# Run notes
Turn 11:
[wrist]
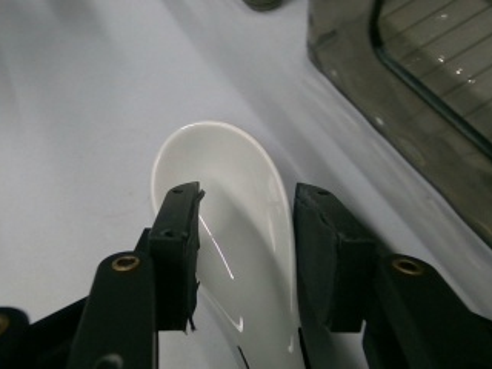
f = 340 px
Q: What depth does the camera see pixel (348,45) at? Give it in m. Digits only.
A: 0.110
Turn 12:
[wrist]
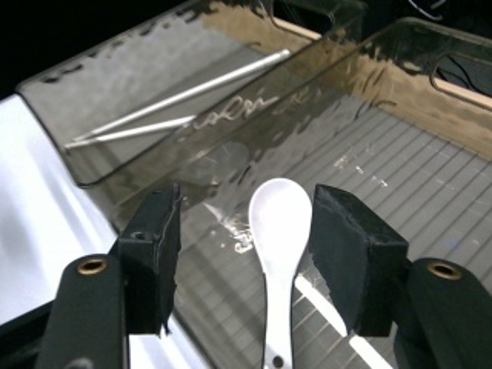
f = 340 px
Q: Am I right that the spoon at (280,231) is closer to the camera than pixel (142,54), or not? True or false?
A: True
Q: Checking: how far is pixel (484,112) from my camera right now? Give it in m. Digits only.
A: 0.259
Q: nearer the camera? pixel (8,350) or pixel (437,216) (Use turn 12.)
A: pixel (8,350)
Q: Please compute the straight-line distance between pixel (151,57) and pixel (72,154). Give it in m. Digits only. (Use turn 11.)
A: 0.058
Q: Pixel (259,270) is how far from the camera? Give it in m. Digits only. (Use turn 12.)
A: 0.225
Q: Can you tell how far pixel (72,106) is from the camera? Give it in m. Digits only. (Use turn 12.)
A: 0.303
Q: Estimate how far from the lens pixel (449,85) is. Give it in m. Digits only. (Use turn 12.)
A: 0.268
